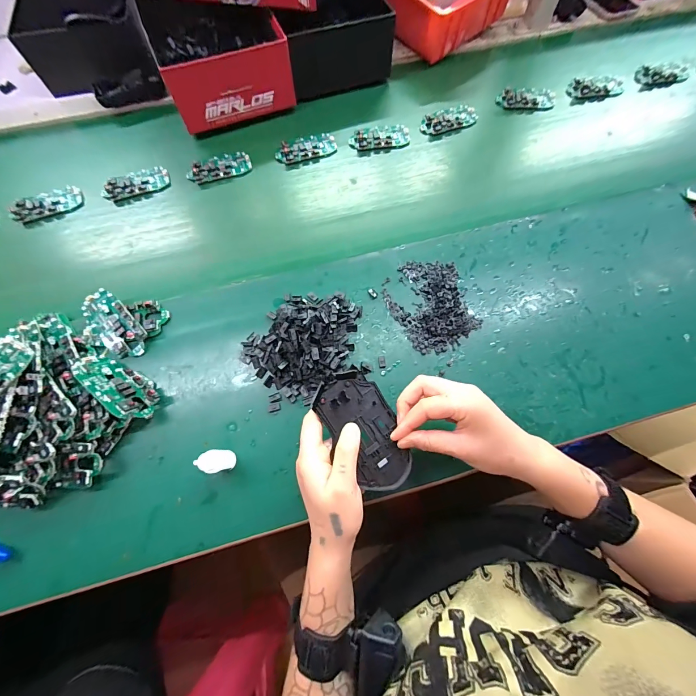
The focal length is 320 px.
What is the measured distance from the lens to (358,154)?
20.50 inches

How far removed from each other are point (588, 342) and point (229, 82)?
24.56 inches

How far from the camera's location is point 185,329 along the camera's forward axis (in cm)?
40.2

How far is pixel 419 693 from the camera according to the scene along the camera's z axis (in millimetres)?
223

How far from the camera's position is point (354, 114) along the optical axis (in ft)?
1.78

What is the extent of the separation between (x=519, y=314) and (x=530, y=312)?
0.048 ft

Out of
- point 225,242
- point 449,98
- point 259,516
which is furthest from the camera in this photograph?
point 449,98

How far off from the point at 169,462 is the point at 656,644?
42.6 centimetres

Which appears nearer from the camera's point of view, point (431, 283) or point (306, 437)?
point (306, 437)

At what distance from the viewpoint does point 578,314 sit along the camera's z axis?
405mm

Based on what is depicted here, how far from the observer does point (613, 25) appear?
62.3cm

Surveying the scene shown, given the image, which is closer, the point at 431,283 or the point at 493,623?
the point at 493,623

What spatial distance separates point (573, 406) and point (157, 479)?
474mm

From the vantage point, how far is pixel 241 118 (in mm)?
521

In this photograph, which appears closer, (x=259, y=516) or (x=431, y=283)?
(x=259, y=516)

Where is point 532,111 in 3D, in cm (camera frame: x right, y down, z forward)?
(32.5, -41.6, 55.7)

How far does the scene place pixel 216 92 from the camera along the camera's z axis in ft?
1.57

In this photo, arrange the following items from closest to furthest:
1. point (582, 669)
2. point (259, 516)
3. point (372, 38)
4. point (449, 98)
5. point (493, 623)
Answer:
point (582, 669), point (493, 623), point (259, 516), point (372, 38), point (449, 98)

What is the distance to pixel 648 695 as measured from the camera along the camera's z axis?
0.581ft

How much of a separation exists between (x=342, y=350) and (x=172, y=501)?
9.63 inches

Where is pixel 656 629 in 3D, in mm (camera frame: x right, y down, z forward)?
(207, 189, 213)

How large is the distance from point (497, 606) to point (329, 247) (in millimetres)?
441

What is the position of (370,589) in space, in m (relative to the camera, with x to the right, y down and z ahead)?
(0.029, 0.310, 0.407)
